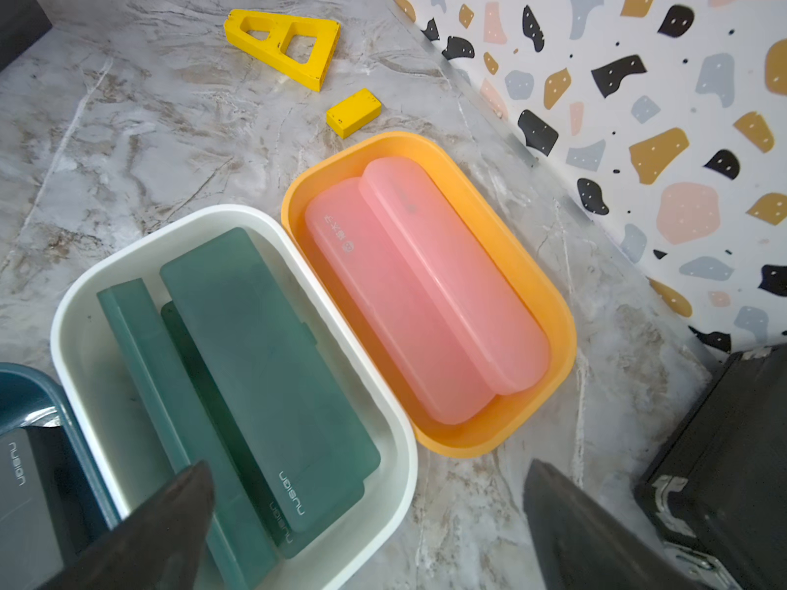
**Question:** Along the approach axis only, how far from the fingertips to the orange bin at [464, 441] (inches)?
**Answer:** 4.1

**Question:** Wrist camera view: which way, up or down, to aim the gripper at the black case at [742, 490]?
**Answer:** down

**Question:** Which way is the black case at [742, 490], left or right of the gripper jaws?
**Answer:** right

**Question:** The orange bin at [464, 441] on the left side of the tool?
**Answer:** No

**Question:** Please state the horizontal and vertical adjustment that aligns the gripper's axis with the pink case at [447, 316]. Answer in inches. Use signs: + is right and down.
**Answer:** (2.3, 1.7)

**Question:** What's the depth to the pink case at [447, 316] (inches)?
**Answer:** 10.2

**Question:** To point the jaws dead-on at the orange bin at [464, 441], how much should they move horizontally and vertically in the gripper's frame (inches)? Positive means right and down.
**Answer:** (2.6, 4.1)

